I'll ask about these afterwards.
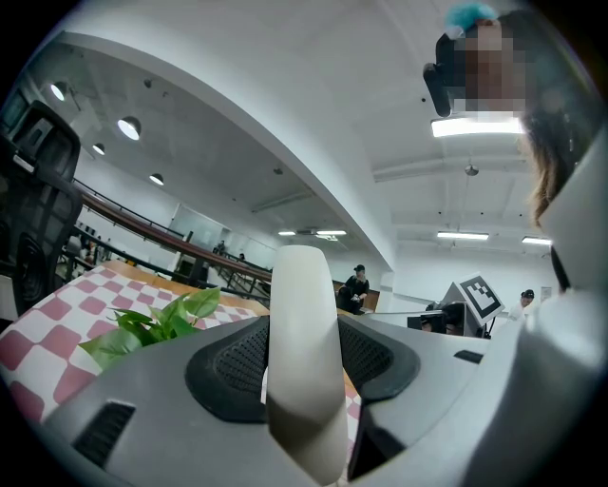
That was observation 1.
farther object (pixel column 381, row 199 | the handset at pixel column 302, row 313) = pixel column 381, row 199
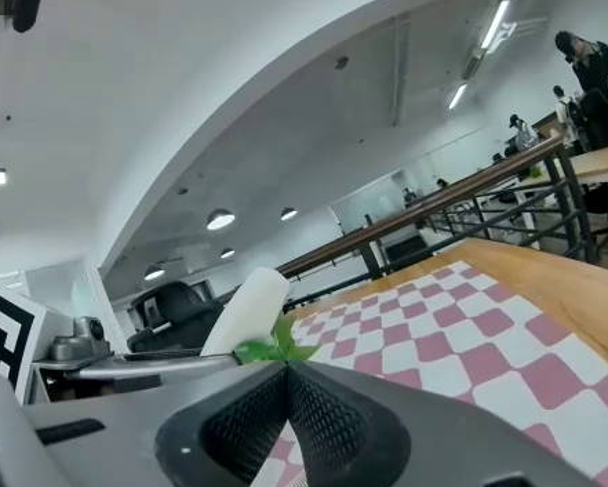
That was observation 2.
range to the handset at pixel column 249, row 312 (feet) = 0.5
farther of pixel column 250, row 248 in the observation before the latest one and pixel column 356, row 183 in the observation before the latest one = pixel column 250, row 248 in the observation before the latest one
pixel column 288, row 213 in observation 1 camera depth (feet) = 17.6
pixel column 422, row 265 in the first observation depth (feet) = 11.7
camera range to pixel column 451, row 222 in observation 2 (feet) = 10.4
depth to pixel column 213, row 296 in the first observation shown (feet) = 0.7
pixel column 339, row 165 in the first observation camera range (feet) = 6.1
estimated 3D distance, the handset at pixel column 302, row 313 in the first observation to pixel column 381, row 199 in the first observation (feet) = 11.6
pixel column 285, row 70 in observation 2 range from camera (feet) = 3.8
